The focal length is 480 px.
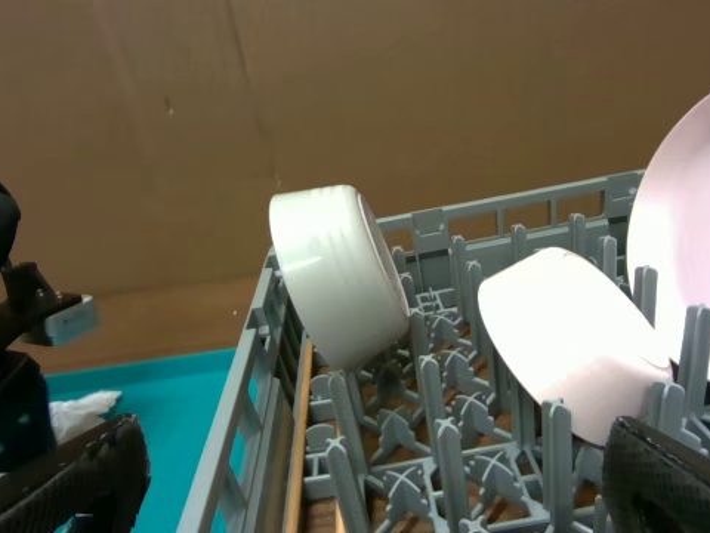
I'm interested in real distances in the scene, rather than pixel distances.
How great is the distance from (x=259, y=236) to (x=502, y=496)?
0.450 meters

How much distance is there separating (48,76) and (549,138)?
23.08 inches

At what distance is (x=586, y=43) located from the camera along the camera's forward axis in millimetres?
509

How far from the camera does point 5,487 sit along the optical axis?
6.6 cm

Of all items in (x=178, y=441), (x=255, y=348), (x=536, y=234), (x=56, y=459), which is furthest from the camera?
(x=536, y=234)

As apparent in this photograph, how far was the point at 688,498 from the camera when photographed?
0.225ft

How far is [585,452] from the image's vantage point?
26.0cm

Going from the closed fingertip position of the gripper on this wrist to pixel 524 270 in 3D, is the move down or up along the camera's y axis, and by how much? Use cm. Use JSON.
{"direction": "up", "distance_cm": 3.2}

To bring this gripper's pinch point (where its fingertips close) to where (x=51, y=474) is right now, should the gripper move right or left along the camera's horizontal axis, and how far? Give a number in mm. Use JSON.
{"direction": "left", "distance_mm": 48}

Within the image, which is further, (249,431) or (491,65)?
(491,65)

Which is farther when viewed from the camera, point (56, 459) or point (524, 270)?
point (524, 270)

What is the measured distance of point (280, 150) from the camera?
58.0cm

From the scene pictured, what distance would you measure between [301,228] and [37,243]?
1.878 feet

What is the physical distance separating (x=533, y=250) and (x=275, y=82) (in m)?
0.338

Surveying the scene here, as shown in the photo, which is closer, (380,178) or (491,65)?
(491,65)

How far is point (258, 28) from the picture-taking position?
52.3cm

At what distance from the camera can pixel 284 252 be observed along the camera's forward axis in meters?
0.241

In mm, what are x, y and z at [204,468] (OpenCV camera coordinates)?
(-65, 88, 211)

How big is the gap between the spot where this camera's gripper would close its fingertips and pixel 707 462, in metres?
0.056

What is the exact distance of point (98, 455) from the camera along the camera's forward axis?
0.266ft

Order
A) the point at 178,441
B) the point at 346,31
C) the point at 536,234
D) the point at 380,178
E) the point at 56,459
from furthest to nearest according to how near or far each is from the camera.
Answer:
the point at 380,178 > the point at 346,31 > the point at 536,234 > the point at 178,441 > the point at 56,459

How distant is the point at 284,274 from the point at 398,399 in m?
0.168

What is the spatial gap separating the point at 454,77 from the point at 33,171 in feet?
1.739

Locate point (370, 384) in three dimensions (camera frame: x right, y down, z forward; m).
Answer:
(0.013, 0.094, 0.384)

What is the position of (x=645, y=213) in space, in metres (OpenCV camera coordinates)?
(0.217, -0.039, 0.347)

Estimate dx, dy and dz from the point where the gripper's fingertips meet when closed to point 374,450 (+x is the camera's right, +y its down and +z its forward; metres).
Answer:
(0.010, 0.088, 0.223)

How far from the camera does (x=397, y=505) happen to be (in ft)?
0.872
